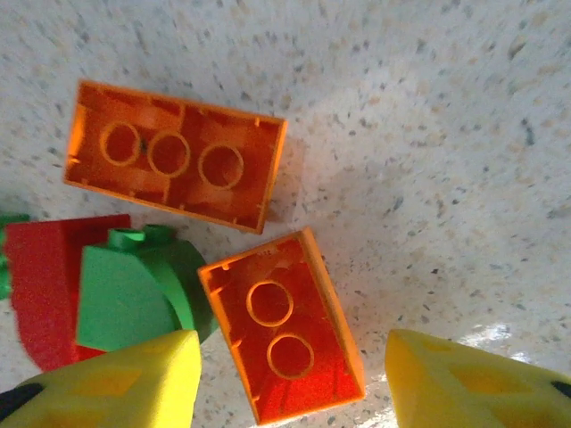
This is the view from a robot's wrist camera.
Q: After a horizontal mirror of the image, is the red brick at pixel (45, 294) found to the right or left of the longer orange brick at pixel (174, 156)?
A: right
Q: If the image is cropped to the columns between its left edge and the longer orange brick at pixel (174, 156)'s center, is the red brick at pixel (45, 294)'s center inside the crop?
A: yes
